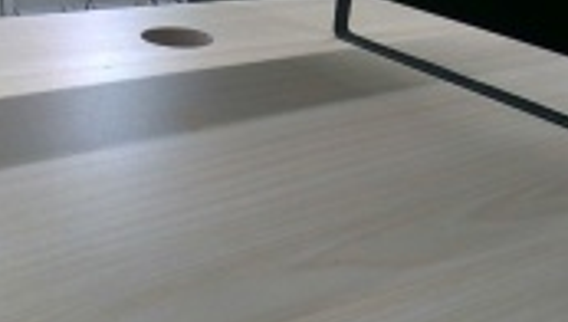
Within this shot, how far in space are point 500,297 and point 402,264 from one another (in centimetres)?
3.7

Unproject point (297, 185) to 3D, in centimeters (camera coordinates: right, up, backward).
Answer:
(0.5, -1.2, -33.2)

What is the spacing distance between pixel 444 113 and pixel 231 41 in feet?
0.575

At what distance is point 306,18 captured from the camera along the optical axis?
2.053ft

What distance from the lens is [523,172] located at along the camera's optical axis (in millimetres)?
376

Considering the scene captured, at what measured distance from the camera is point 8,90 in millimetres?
396

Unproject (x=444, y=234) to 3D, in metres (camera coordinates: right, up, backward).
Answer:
(0.067, -0.031, -0.307)

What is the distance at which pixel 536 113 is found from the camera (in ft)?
1.495

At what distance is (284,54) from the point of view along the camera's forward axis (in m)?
0.517

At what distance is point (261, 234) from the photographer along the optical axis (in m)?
0.288

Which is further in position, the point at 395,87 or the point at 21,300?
the point at 395,87

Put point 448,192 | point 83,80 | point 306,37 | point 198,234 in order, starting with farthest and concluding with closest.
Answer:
1. point 306,37
2. point 83,80
3. point 448,192
4. point 198,234

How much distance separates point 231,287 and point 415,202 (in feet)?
0.373

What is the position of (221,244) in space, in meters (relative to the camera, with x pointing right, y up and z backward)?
(-0.025, -0.033, -0.277)

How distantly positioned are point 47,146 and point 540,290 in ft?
0.745

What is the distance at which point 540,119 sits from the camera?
0.452 meters

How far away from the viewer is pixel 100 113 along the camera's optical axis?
1.255ft

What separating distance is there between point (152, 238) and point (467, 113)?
246mm

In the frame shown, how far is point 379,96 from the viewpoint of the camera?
45.7cm

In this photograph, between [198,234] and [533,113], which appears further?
[533,113]

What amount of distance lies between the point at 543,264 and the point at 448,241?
0.038 metres

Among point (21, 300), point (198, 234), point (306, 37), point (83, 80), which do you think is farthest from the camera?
point (306, 37)

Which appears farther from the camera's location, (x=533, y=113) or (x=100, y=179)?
(x=533, y=113)
